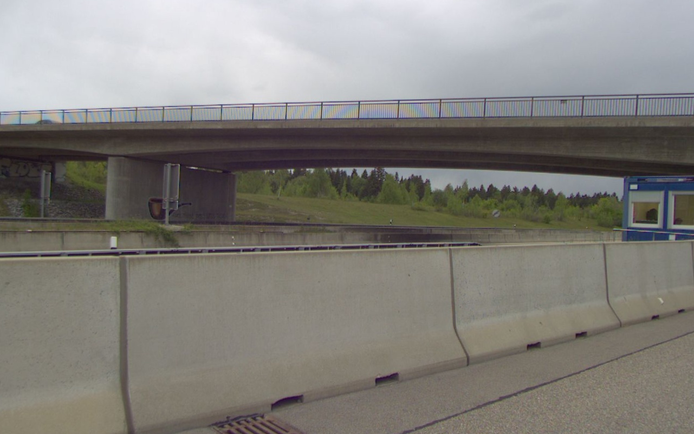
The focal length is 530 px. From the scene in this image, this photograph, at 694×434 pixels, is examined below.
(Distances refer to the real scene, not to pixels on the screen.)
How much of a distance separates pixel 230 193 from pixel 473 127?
26448mm

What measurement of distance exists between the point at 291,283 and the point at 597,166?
3661cm

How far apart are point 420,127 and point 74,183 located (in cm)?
4540

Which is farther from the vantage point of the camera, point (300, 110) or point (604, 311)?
point (300, 110)

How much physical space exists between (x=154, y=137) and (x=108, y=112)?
13.1ft

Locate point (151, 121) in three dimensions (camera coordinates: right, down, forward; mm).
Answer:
(-14632, -6901, 38713)

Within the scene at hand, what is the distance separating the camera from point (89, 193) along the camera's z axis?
190 feet

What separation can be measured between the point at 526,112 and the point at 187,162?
2824cm

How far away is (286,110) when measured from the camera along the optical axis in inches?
1388

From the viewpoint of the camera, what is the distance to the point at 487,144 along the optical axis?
33.6 metres

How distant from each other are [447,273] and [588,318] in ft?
9.50

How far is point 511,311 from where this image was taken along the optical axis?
6.47m

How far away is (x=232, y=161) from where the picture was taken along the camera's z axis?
4507 centimetres

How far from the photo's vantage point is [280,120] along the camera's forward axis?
3827 centimetres

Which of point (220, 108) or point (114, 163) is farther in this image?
point (114, 163)

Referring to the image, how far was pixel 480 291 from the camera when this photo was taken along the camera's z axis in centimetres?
613

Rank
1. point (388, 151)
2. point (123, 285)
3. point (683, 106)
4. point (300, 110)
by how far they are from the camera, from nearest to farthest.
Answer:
point (123, 285)
point (683, 106)
point (300, 110)
point (388, 151)

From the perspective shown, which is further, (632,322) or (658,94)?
(658,94)

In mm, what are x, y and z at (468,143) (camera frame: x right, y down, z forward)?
(7428, -4377, 33887)

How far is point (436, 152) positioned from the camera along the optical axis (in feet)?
130

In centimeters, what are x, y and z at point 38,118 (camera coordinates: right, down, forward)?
(-2578, -788, 4222)

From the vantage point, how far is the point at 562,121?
100 feet

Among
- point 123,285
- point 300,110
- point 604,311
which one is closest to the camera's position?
point 123,285
